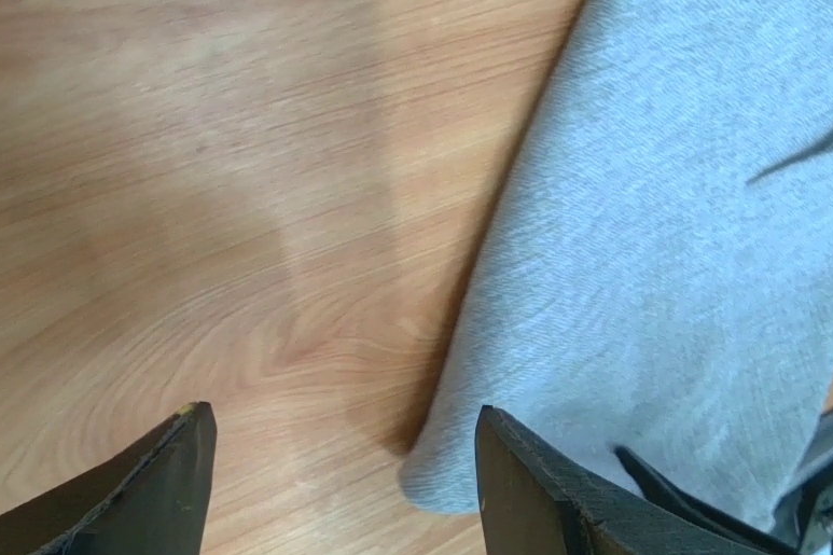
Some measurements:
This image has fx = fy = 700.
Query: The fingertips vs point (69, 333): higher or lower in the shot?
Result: lower
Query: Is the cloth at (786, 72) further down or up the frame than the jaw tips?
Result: up
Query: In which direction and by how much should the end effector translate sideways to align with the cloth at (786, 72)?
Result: 14.8 centimeters to the right
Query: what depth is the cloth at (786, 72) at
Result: 23.4 centimeters
